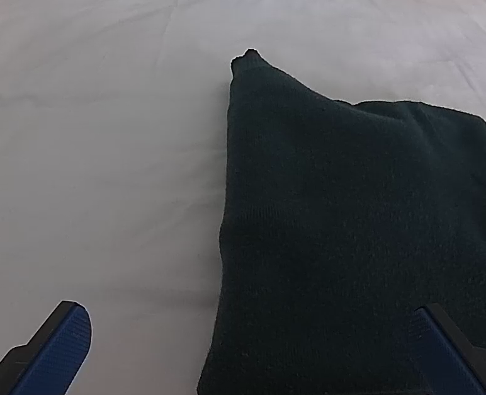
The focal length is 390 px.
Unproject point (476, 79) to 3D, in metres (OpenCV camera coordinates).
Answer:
(0.293, -0.149, 0.408)

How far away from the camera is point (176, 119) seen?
0.37m

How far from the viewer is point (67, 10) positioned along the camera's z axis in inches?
23.48

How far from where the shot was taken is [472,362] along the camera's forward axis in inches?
3.06

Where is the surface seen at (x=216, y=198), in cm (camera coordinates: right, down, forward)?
(-2.0, 0.0, 29.9)

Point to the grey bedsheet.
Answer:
(41, 142)

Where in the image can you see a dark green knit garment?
(373, 241)

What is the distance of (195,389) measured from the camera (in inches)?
7.50

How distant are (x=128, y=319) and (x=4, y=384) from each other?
0.508 feet

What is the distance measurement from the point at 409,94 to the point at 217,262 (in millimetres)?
272

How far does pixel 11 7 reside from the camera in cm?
64.5

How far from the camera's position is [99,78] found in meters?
0.43

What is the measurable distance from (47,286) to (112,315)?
60mm

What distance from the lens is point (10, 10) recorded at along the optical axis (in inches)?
24.83

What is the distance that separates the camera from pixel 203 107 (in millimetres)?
380
